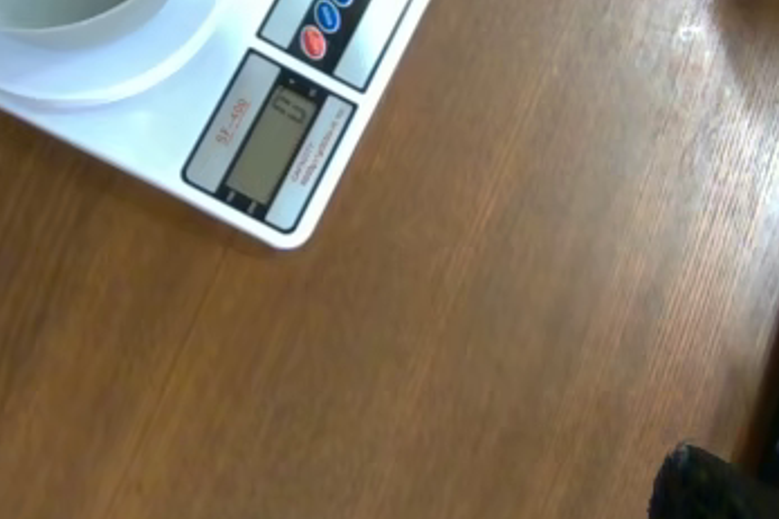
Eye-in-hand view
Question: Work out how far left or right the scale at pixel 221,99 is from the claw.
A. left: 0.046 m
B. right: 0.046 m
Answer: A

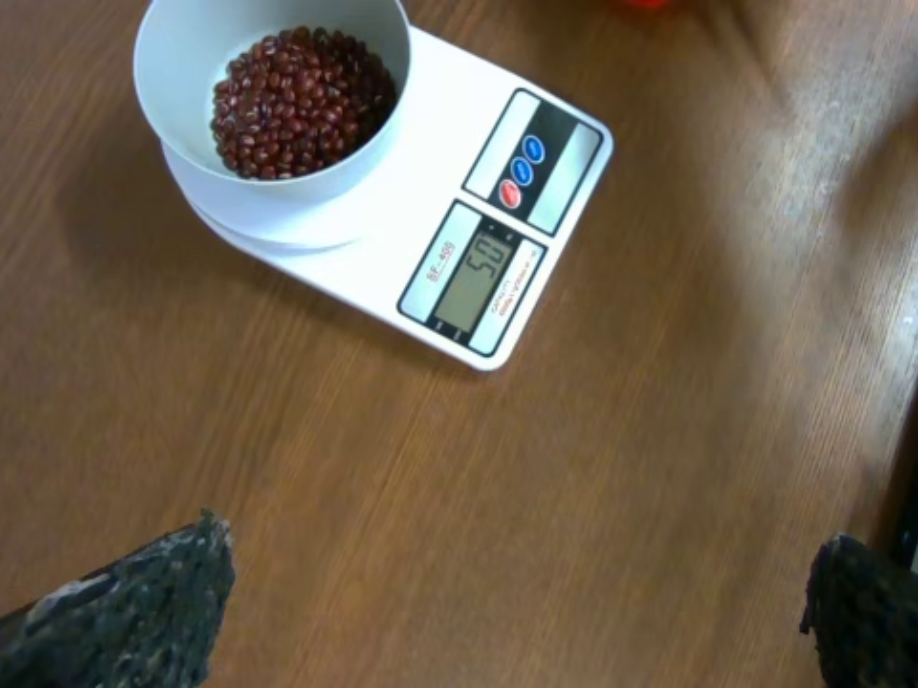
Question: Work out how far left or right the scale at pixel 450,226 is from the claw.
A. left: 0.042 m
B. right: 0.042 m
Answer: A

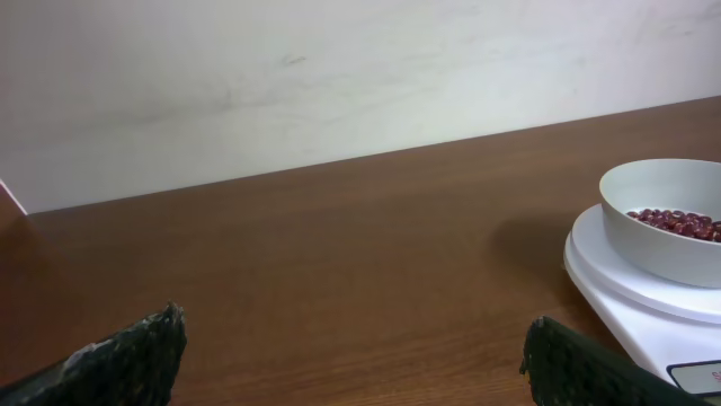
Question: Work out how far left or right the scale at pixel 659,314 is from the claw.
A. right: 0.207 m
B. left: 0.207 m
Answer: A

